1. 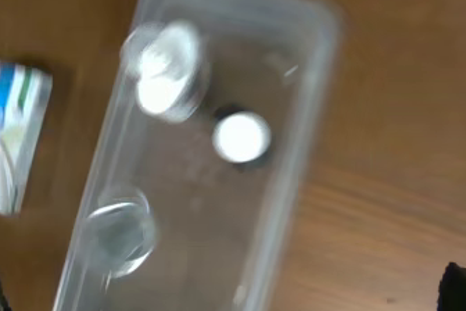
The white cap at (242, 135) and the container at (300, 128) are 13.0 centimeters apart.
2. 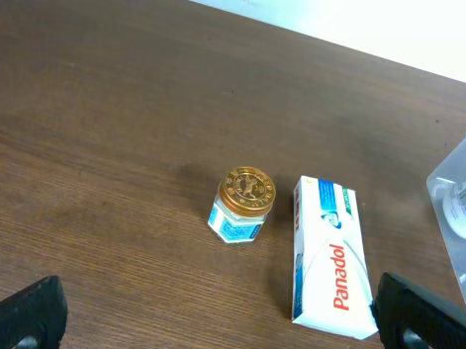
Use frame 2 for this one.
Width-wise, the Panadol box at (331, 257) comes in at 5.1 centimeters.
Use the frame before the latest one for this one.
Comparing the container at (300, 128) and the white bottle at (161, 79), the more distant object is the container.
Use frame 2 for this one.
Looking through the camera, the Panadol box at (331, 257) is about 23.0 centimeters away.
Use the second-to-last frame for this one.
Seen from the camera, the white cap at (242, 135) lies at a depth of 27.3 centimeters.
